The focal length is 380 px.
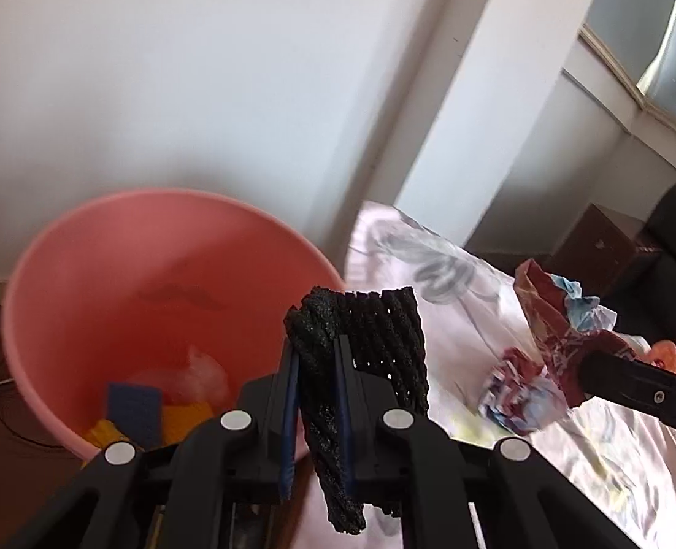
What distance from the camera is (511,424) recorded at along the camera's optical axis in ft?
0.852

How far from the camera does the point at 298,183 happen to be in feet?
2.394

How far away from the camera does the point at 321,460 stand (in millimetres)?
118

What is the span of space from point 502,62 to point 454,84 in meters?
0.115

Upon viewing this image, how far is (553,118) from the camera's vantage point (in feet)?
3.390

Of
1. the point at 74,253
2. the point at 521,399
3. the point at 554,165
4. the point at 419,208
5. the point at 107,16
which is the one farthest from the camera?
the point at 554,165

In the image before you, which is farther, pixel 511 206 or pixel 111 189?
pixel 511 206

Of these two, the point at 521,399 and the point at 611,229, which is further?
the point at 611,229

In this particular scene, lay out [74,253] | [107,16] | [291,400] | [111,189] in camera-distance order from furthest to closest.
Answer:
[111,189]
[107,16]
[74,253]
[291,400]

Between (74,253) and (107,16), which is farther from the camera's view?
(107,16)

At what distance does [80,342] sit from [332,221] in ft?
2.109

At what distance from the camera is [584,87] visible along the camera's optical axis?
940 millimetres

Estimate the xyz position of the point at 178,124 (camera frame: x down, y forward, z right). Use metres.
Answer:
(-0.244, 0.546, -0.260)

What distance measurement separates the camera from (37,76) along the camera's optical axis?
1.225ft

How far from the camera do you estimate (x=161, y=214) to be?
278 millimetres

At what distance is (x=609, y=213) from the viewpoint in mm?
810

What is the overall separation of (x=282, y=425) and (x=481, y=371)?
0.270m

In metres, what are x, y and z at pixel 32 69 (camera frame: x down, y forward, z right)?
(-0.302, 0.361, -0.454)

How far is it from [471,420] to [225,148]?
567mm

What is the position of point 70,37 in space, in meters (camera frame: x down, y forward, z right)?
(-0.339, 0.361, -0.383)

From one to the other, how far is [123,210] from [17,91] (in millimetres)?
413

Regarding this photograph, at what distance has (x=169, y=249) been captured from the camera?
0.995 ft

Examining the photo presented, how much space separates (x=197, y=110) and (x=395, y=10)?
38.0 centimetres
